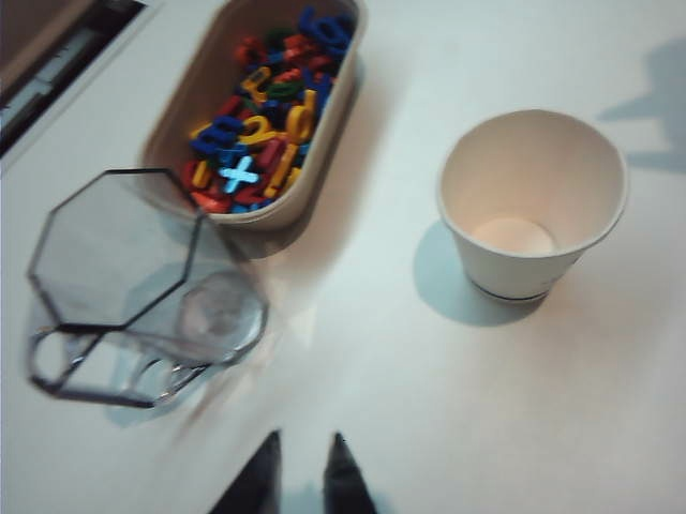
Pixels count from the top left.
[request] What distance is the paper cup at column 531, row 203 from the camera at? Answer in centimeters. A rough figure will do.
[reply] 27 centimeters
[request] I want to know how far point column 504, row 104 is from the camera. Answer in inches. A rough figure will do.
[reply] 13 inches
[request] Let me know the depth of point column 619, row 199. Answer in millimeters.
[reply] 191 millimeters
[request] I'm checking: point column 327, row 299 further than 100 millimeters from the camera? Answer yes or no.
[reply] Yes
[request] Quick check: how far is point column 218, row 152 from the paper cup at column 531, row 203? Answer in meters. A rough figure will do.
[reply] 0.19 meters
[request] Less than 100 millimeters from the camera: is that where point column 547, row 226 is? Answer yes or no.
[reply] No
